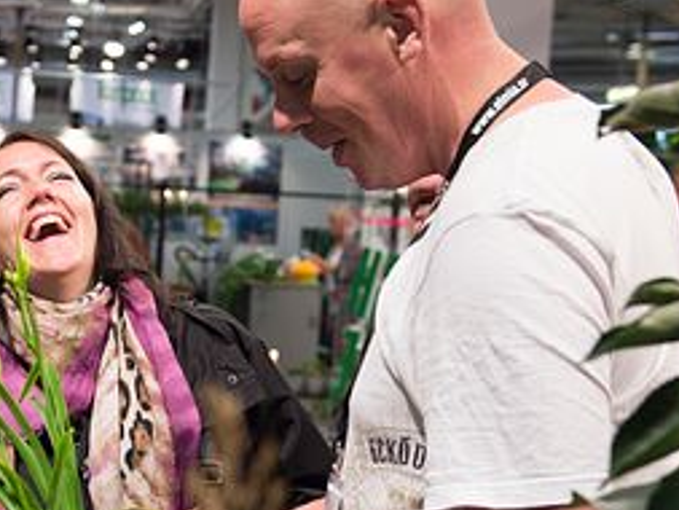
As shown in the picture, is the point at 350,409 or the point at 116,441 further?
the point at 116,441

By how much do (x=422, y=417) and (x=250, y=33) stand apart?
37 centimetres

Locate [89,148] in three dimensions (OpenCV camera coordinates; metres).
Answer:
(-3.11, -1.33, 22.98)

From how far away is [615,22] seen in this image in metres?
24.7

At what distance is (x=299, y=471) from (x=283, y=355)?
919cm

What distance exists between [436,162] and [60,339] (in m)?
1.16

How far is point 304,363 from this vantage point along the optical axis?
37.7ft

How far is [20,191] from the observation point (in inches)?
111

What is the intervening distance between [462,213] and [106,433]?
1231mm

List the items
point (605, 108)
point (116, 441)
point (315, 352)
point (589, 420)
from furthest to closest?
point (315, 352) → point (116, 441) → point (589, 420) → point (605, 108)

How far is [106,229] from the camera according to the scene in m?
2.90

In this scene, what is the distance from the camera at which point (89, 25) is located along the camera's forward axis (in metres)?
29.2

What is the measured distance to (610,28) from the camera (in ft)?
82.5

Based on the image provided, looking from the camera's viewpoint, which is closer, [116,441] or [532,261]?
[532,261]

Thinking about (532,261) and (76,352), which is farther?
(76,352)

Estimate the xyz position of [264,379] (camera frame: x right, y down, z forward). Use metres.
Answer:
(-0.11, 0.19, 2.81)

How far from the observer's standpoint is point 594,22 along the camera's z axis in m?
25.0

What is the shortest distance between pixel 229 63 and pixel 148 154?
1.56m

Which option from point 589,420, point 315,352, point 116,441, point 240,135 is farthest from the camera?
point 240,135

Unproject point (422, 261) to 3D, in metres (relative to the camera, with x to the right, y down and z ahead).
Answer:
(0.06, 0.01, 1.47)

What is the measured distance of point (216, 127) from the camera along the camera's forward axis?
78.6 ft

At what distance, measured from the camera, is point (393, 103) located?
155 centimetres

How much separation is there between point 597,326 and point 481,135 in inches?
8.5
